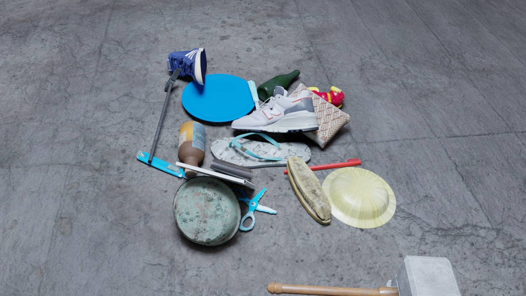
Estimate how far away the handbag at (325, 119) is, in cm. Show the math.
Edge pixels: (289, 95), (337, 132)
Physical span parallel to the image plane ≈ 17.2 cm
Apparent span = √((337 − 289)² + (132 − 95)²) = 61 px
Focal length ≈ 380 px
Depth = focal length × physical span ÷ apparent span = 380 × 17.2 ÷ 61 = 107.1 cm
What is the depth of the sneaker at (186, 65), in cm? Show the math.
Edge pixels: (167, 66), (206, 66)
Physical span parallel to the image plane ≈ 12.0 cm
Apparent span = 206 − 167 = 39 px
Depth = focal length × physical span ÷ apparent span = 380 × 12.0 ÷ 39 = 116.9 cm
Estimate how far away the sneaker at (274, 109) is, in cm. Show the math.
Edge pixels: (231, 123), (318, 127)
Physical span parallel to the image plane ≈ 23.5 cm
Apparent span = √((318 − 231)² + (127 − 123)²) = 87 px
Depth = focal length × physical span ÷ apparent span = 380 × 23.5 ÷ 87 = 102.6 cm
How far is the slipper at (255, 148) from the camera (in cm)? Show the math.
Edge pixels: (210, 148), (310, 158)
Physical span parallel to the image plane ≈ 26.5 cm
Apparent span = √((310 − 210)² + (158 − 148)²) = 100 px
Depth = focal length × physical span ÷ apparent span = 380 × 26.5 ÷ 100 = 100.7 cm
